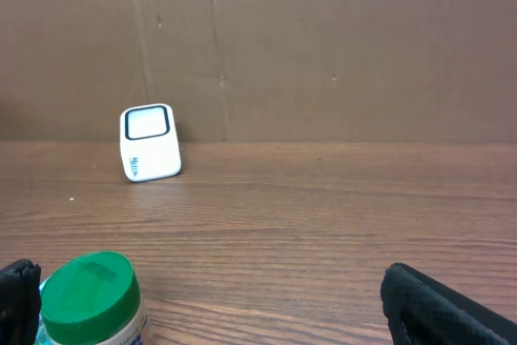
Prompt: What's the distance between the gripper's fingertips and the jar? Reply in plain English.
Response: It's 16 cm.

